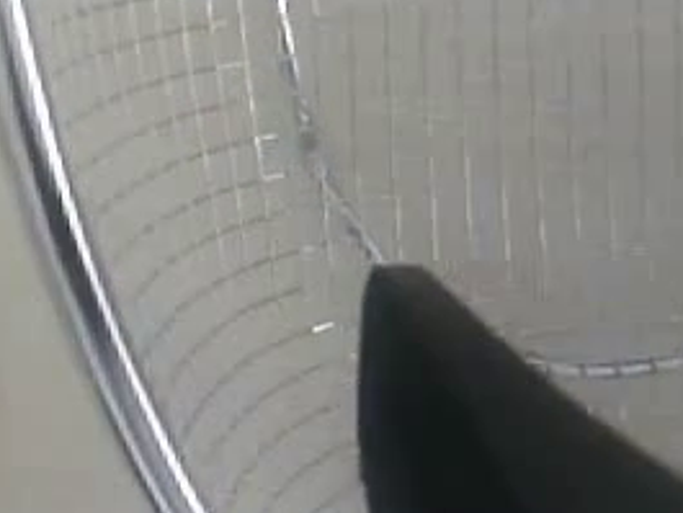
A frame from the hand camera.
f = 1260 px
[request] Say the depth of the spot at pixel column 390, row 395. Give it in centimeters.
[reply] 10.7 cm
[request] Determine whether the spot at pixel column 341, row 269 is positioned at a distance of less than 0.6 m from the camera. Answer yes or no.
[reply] yes
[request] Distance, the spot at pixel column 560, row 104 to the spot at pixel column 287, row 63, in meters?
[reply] 0.050 m
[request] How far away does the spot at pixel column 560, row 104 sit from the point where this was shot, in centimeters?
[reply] 23.1 cm
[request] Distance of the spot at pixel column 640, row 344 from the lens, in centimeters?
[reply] 24.5 cm
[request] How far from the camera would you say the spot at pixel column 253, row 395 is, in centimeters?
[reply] 23.0 cm
